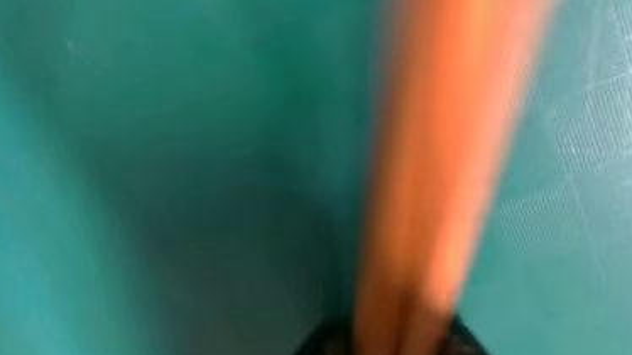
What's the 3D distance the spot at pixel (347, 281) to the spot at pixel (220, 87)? The 3D distance between the spot at pixel (347, 281) and the spot at pixel (220, 87) comes to 3.6 cm.
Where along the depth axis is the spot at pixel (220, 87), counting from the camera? The spot at pixel (220, 87) appears at a camera distance of 7.8 cm.
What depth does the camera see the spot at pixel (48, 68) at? Relative to the camera, the spot at pixel (48, 68) sits at a depth of 8.0 cm.
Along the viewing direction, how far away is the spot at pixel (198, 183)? The photo places the spot at pixel (198, 183) at a depth of 8.5 cm.
